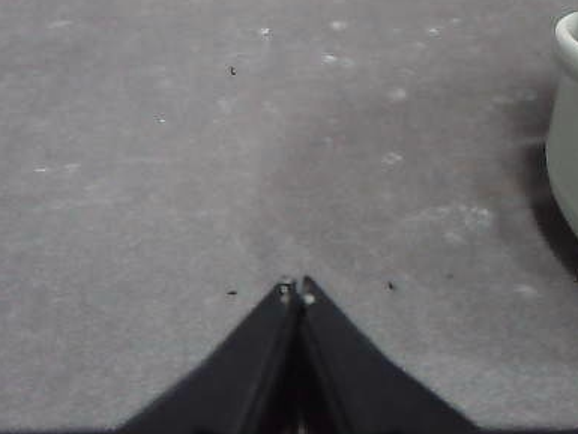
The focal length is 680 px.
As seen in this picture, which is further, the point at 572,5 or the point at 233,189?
the point at 572,5

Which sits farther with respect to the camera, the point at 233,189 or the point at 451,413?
the point at 233,189

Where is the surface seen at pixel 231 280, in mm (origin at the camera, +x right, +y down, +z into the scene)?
(-27, 29, 323)

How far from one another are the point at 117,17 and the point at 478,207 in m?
0.41

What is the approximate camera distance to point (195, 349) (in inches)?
11.42

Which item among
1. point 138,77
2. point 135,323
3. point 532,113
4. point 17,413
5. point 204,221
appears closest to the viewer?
point 17,413

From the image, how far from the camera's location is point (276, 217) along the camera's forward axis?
0.36 meters

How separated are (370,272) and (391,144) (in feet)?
0.38

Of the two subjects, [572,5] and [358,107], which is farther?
[572,5]

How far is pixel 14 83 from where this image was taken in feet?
1.68

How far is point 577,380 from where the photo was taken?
268 mm

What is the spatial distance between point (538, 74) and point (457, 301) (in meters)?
0.25

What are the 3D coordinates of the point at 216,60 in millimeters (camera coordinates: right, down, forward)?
(-57, -123, 528)

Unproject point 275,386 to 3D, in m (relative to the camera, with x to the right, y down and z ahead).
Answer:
(-0.002, 0.024, 0.101)

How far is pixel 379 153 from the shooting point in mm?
406

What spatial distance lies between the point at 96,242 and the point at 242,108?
0.511ft

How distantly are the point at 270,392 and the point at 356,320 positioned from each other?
207mm

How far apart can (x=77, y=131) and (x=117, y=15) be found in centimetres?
22.4

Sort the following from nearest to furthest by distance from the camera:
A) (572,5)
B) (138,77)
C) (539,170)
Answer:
(539,170) → (138,77) → (572,5)

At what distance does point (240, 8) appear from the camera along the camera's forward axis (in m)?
0.63

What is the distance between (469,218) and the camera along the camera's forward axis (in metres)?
0.35

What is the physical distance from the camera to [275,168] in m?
0.40

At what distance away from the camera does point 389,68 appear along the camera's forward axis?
0.50 metres
